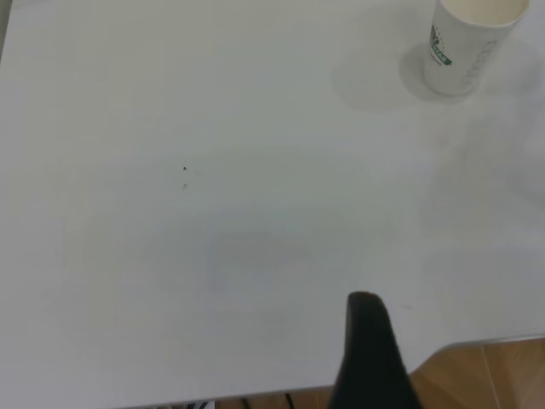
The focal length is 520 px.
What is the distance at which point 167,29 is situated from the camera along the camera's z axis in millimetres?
648

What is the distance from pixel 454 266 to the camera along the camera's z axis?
0.51 meters

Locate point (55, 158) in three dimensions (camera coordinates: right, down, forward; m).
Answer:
(-0.241, -0.056, 0.571)

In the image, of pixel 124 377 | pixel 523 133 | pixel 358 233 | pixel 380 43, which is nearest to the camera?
pixel 124 377

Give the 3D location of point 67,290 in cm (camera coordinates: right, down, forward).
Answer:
(-20.3, 7.7, 50.6)

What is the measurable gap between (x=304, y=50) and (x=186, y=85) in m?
0.15

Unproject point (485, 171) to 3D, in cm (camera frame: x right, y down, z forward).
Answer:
(21.8, -4.1, 55.2)

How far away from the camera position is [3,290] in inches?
19.98

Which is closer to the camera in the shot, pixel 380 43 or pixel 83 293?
pixel 83 293

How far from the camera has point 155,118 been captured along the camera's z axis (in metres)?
0.59

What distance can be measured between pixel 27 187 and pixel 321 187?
0.31 m

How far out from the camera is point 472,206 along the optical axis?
1.756 feet

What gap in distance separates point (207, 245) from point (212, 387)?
0.444 feet

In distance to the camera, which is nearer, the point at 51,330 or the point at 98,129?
the point at 51,330

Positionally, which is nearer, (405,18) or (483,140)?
(483,140)

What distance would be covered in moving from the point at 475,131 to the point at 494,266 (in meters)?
0.15

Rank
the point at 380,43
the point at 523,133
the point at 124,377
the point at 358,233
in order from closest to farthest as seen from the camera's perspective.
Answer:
1. the point at 124,377
2. the point at 358,233
3. the point at 523,133
4. the point at 380,43

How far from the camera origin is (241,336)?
483 mm

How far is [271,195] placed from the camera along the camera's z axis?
54.6cm

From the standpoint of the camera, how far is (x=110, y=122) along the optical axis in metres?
0.59

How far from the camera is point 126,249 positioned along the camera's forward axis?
52.3 centimetres

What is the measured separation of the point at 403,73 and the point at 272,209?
23.1 centimetres

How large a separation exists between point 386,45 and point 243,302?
354mm
